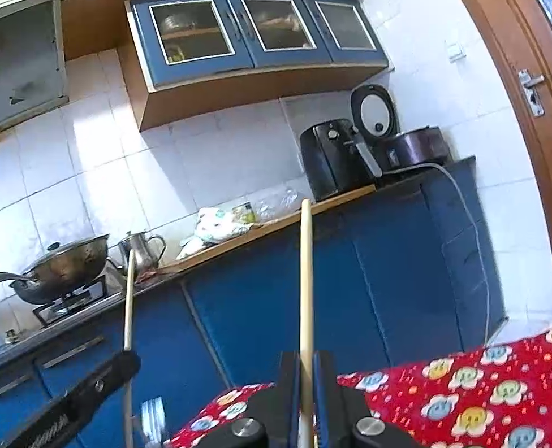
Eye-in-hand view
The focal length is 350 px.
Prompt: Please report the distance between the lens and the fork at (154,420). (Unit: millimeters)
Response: 210

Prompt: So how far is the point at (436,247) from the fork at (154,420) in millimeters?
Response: 1130

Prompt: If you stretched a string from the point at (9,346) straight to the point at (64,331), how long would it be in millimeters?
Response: 184

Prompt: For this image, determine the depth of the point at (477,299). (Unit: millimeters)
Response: 1225

